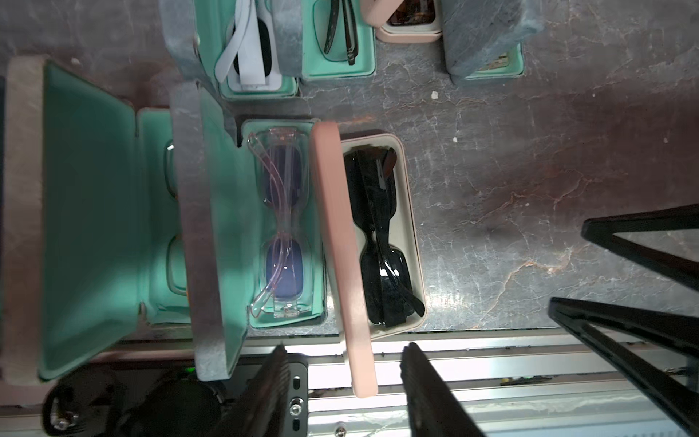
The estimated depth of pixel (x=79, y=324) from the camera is sixteen centimetres.
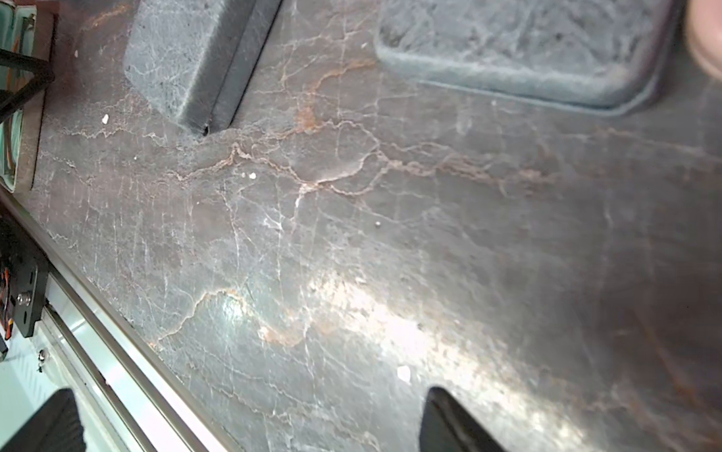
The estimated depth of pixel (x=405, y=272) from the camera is seventeen centimetres.
